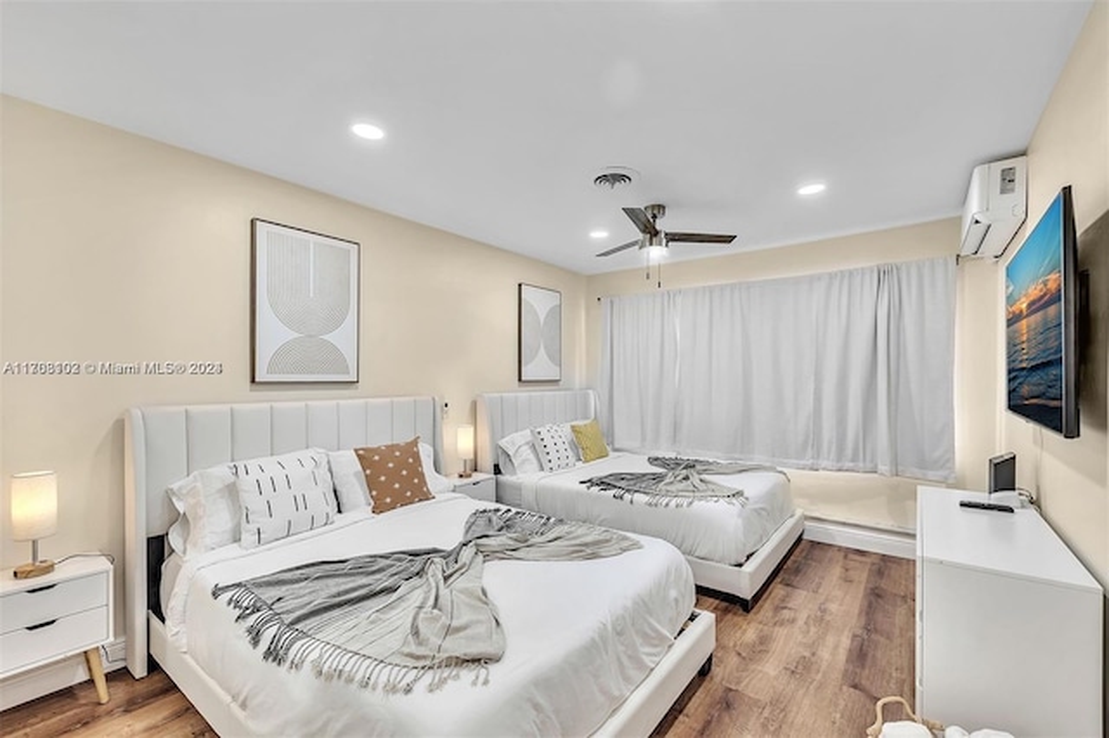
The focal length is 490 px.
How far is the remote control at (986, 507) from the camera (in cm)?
230.7
